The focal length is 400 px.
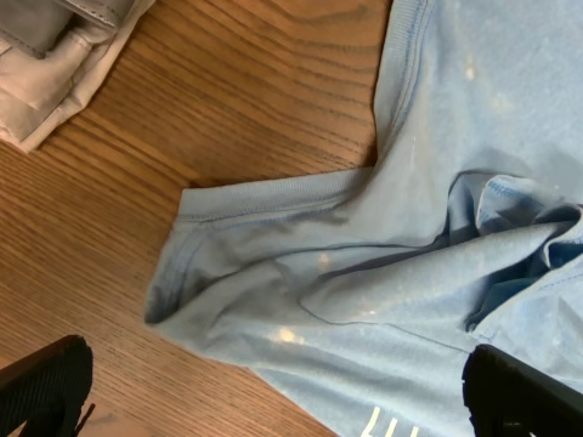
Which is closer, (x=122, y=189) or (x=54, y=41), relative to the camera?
(x=54, y=41)

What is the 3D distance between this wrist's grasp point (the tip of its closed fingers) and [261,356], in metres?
0.15

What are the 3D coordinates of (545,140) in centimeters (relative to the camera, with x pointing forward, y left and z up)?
(22.3, -14.3, 4.4)

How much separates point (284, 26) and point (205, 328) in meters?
0.17

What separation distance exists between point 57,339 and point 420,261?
21.9 cm

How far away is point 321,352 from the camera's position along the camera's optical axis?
237mm

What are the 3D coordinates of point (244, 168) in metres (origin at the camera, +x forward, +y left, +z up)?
(0.220, 0.026, 0.028)

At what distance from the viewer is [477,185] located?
22.2 cm

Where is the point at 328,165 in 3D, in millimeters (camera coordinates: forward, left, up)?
(222, -21, 30)

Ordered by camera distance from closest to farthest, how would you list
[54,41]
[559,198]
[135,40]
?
1. [54,41]
2. [135,40]
3. [559,198]

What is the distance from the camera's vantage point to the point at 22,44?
0.498ft

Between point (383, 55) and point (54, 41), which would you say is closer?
point (54, 41)

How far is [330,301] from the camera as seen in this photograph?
0.21m

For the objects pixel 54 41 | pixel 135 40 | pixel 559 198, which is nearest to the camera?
pixel 54 41

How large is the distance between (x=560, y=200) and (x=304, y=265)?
5.94 inches

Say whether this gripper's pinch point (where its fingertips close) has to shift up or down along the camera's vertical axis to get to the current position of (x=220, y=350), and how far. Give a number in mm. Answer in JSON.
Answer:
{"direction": "down", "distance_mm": 44}

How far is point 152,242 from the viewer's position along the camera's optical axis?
22.6cm

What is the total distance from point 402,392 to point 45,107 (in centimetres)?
24.9

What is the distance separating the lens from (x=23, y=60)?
6.43 inches

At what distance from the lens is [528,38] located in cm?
21.4

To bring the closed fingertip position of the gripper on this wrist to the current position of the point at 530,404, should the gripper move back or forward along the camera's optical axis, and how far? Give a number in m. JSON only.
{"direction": "back", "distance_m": 0.022}

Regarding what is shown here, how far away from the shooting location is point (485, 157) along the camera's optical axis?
0.22 metres

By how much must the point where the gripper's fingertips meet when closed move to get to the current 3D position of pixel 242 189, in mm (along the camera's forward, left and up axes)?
(125, 24, 50)

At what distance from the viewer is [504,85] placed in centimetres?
21.7

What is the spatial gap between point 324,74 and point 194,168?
0.287 feet

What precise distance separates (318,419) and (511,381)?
0.631 feet
